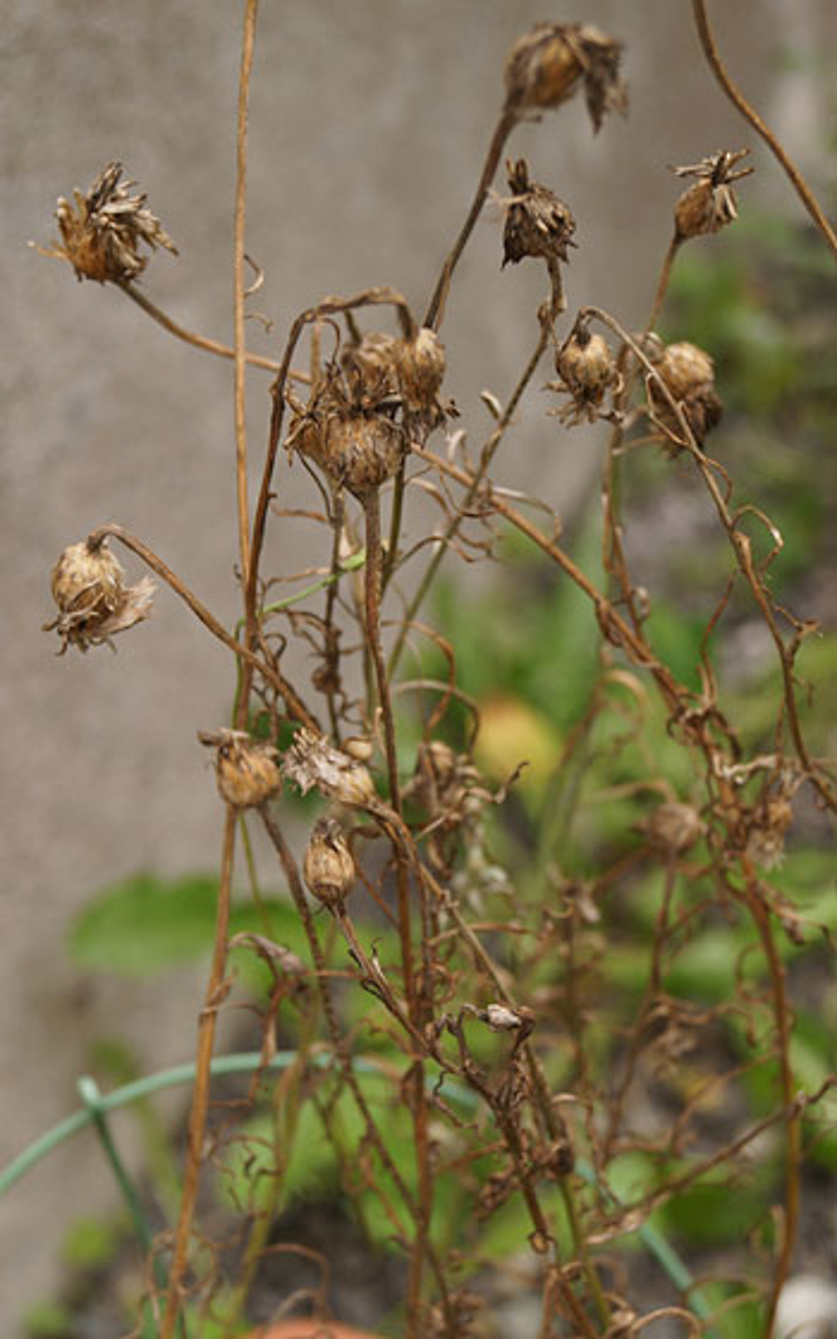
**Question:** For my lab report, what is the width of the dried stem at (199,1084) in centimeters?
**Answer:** 0.2 cm

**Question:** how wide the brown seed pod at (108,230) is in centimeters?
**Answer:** 1.5 cm

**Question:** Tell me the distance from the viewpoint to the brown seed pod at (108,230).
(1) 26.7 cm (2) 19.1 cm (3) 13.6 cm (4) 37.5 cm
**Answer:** (1)

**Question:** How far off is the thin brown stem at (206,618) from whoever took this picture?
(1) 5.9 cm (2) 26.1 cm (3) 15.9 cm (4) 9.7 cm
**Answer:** (2)

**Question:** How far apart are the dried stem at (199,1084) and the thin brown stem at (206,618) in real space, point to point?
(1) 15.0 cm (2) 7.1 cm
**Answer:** (2)

